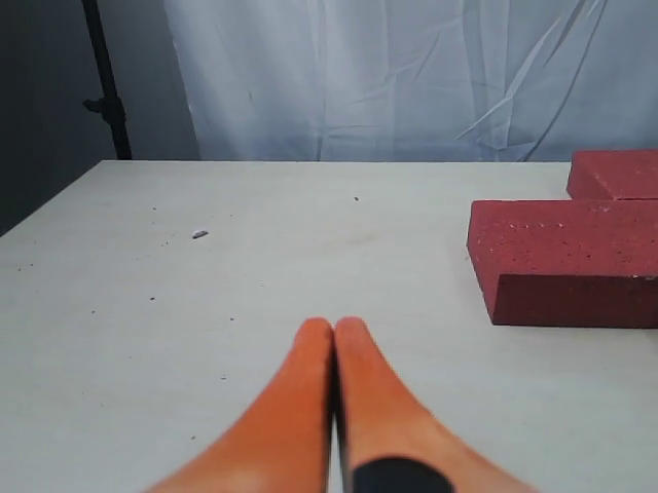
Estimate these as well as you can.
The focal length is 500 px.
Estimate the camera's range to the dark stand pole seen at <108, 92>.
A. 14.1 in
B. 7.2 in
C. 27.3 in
C. 27.3 in
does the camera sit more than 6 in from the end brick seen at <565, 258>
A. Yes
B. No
A. Yes
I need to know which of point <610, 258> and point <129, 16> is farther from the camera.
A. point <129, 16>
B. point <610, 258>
A. point <129, 16>
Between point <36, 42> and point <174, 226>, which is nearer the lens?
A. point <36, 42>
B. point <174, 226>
B. point <174, 226>
